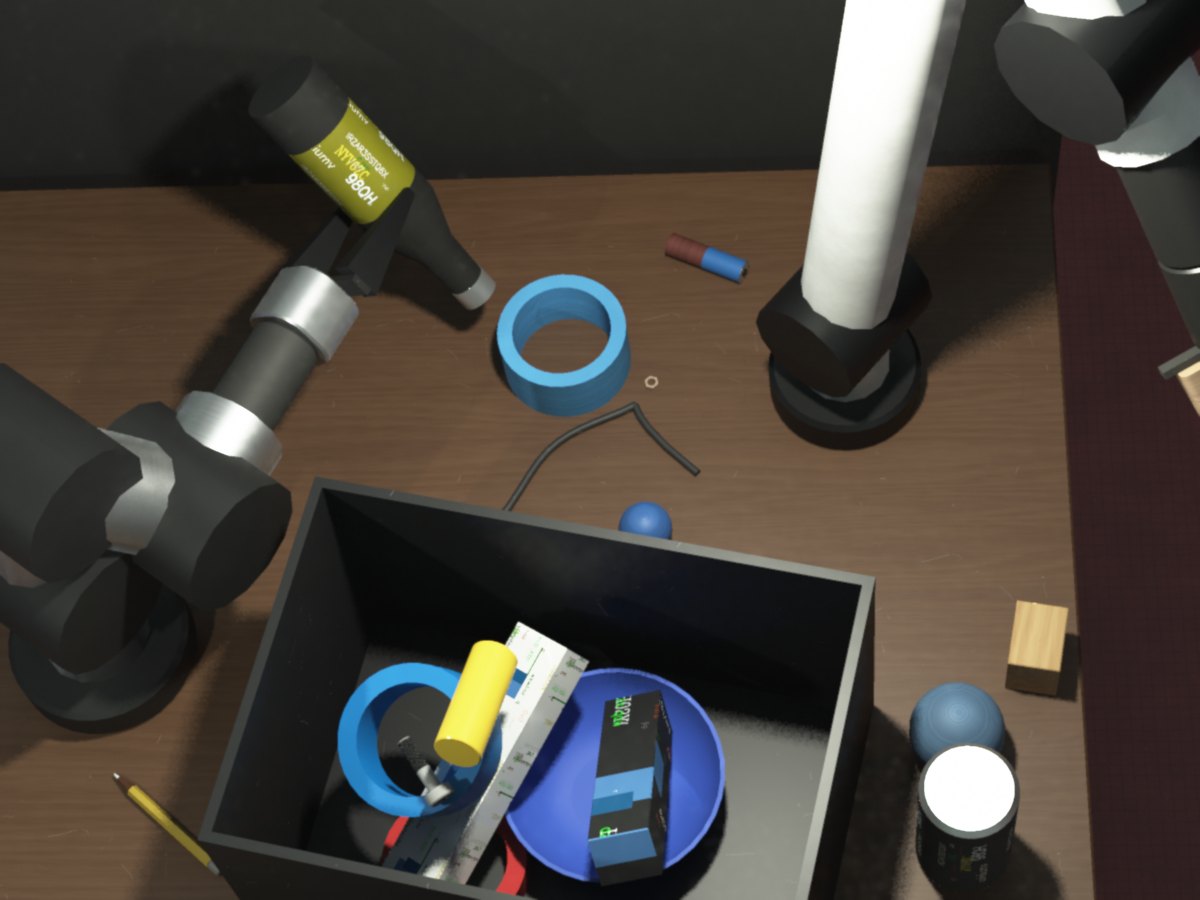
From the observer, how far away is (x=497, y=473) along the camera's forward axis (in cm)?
194.4

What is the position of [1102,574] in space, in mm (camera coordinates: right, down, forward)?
(511, 127, 2594)

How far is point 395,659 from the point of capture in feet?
6.159

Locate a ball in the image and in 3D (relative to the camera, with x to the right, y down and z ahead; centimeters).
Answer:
[646, 520], at (3.4, 5.2, 187.0)

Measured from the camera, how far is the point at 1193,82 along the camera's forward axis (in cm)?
140.1

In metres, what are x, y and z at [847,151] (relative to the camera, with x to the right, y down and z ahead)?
(0.155, -0.186, 1.592)

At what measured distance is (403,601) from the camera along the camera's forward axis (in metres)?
1.851

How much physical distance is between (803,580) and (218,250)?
65.1 cm

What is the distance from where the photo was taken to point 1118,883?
2444 millimetres

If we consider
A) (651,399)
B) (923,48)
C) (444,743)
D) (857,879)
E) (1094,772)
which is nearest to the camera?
(923,48)

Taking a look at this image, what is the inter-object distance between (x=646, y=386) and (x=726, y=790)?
13.12 inches

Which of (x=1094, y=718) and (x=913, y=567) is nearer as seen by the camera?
(x=913, y=567)

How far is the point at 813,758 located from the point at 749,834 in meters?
0.072

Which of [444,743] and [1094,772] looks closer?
[444,743]

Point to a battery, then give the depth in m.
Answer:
(706,257), 1.996 m

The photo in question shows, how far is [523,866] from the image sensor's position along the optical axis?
1.770 m

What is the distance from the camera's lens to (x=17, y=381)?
1676 millimetres

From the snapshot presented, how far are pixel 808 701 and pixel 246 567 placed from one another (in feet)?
1.354

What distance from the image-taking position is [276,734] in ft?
5.567
